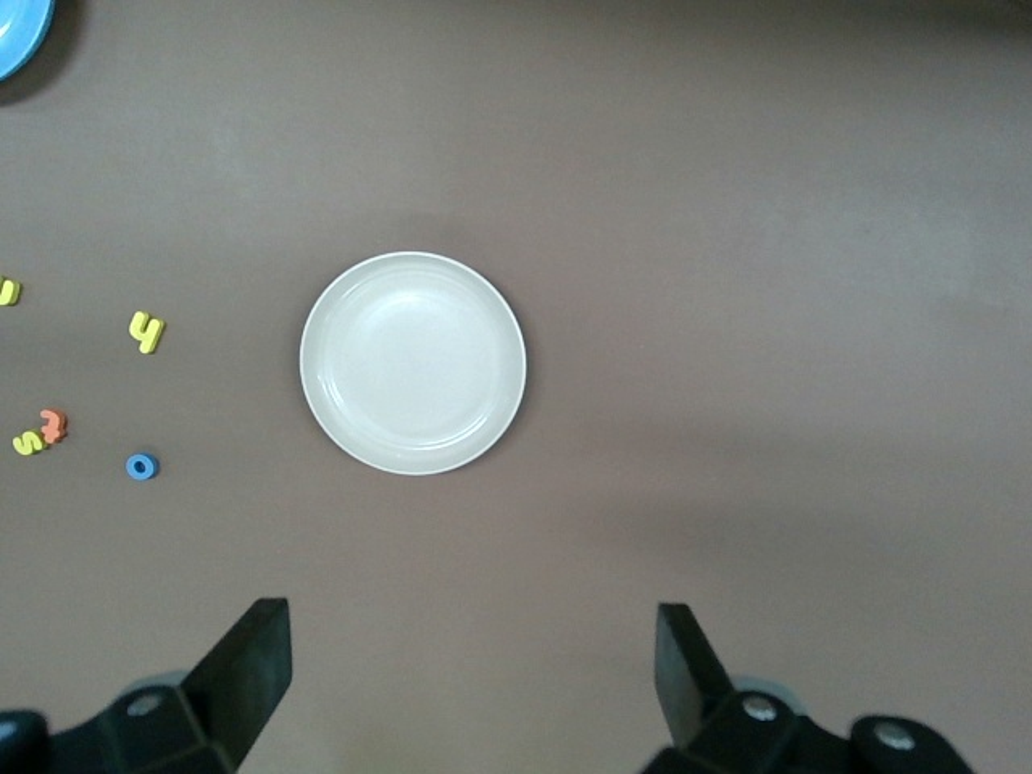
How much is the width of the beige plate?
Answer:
About 201 millimetres.
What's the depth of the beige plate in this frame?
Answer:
About 569 millimetres.
